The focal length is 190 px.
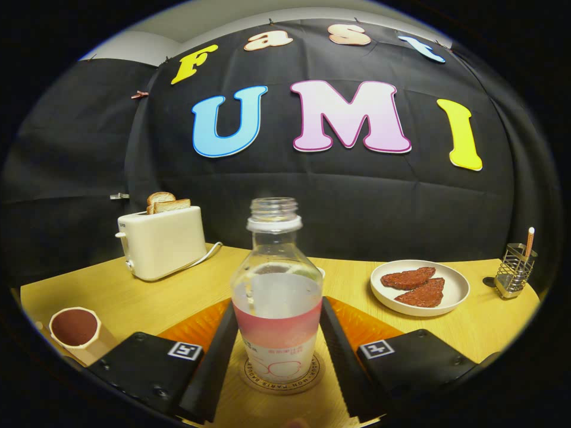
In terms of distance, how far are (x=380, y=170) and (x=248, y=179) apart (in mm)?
387

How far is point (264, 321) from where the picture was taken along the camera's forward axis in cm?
9.5

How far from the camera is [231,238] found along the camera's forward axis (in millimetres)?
635

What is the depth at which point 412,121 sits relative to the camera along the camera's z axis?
16.10 inches

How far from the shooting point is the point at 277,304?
9.6cm

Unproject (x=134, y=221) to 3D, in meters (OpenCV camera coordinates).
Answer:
(-0.308, 0.014, 0.311)

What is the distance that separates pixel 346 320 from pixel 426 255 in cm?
50.6

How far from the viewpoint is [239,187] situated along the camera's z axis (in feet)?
1.97

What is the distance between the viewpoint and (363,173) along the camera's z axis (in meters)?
0.48

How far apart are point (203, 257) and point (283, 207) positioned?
0.46 meters

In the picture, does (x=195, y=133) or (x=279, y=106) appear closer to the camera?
(x=279, y=106)

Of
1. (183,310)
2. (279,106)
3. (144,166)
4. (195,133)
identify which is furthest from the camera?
(144,166)

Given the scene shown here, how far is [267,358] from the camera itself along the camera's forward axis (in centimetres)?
9.9

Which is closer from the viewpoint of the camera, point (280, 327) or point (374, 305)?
point (280, 327)

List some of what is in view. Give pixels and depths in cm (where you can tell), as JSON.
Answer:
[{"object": "coaster", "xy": [282, 380]}, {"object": "uncapped bottle", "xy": [276, 291], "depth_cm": 9.7}]

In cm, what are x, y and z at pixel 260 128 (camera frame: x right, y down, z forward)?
(-7.6, -30.9, 55.2)

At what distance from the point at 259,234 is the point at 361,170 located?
0.46 meters

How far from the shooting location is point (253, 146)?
567 millimetres
